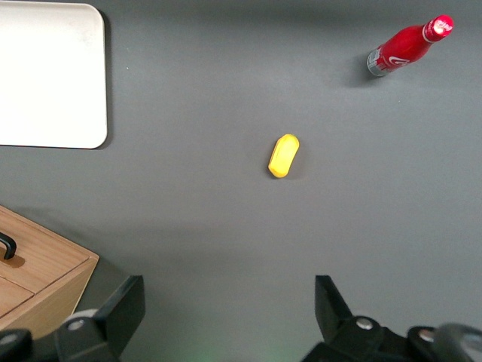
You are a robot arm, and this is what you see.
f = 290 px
The estimated width of the bottle is 51 millimeters.
